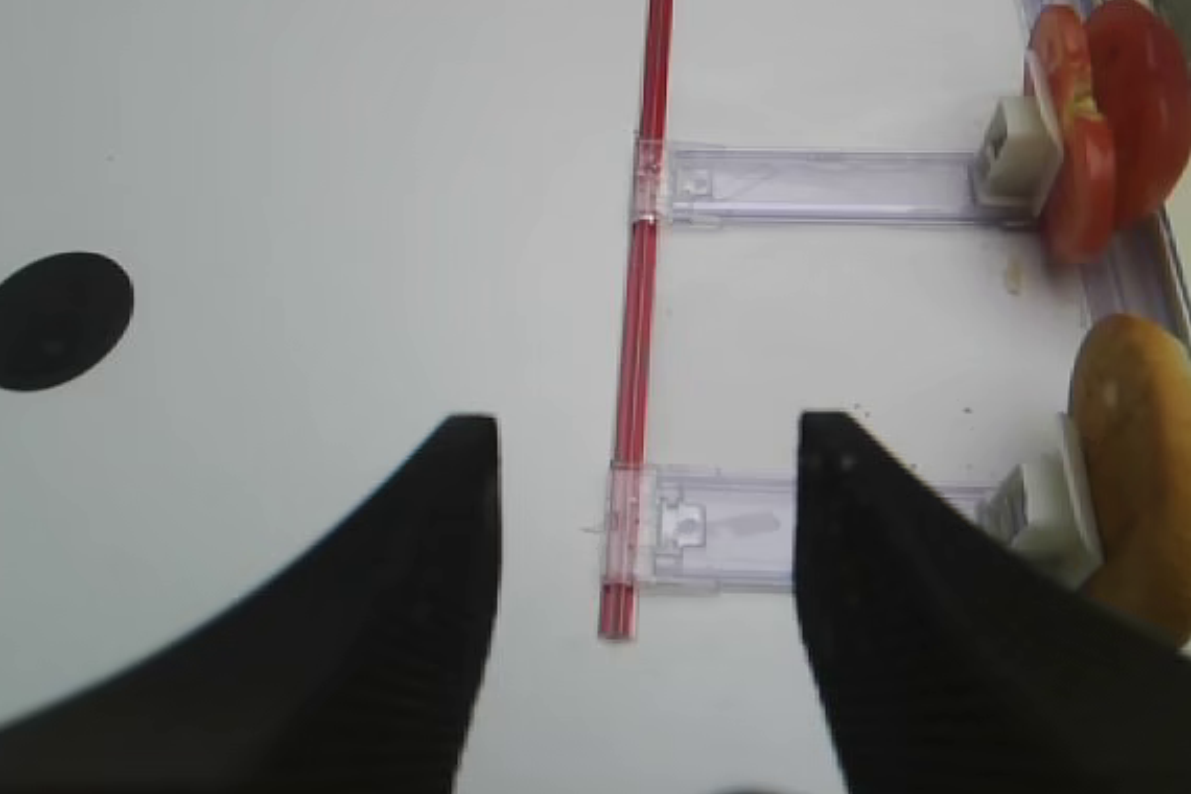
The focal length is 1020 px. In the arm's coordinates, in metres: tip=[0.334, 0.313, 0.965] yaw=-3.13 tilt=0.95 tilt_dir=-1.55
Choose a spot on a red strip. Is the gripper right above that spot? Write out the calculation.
Red strip: pixel (632, 400)
Going straight down, the gripper lands at: (654, 744)
Gap right in the image ≈ -0.006 m
Gap up in the image ≈ 0.109 m
Image right, in the arm's axes = (cos(yaw), sin(yaw)) = (cos(-3.13), sin(-3.13)) = (-1.000, -0.012)
Image up, in the arm's axes = (-sin(yaw), cos(yaw)) = (0.012, -1.000)
Move = gap right × image right + gap up × image up = -0.006 × (-1.000, -0.012) + 0.109 × (0.012, -1.000) = (0.007, -0.109) m
New position = tip + move = (0.334, 0.313) + (0.007, -0.109) = (0.341, 0.204) m
Distance to move = √(0.007² + (-0.109)²) = 0.109 m
Lined up (within 0.02 m)? 0.109 ≥ 0.02, so no
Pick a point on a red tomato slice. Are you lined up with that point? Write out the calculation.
Red tomato slice: pixel (1143, 86)
Going straight down, the gripper lands at: (654, 744)
Gap right in the image ≈ 0.162 m
Gap up in the image ≈ 0.182 m
Image right, in the arm's axes = (cos(yaw), sin(yaw)) = (cos(-3.13), sin(-3.13)) = (-1.000, -0.012)
Image up, in the arm's axes = (-sin(yaw), cos(yaw)) = (0.012, -1.000)
Move = gap right × image right + gap up × image up = 0.162 × (-1.000, -0.012) + 0.182 × (0.012, -1.000) = (-0.160, -0.184) m
New position = tip + move = (0.334, 0.313) + (-0.160, -0.184) = (0.174, 0.129) m
Distance to move = √((-0.160)² + (-0.184)²) = 0.244 m
Lined up (within 0.02 m)? 0.244 ≥ 0.02, so no
